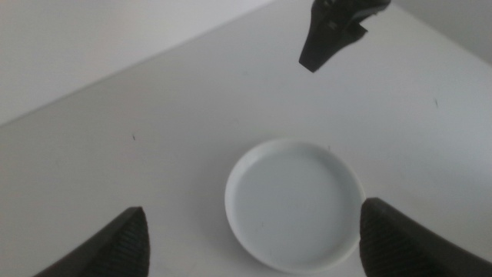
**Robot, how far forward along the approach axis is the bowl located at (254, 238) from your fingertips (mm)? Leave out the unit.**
282

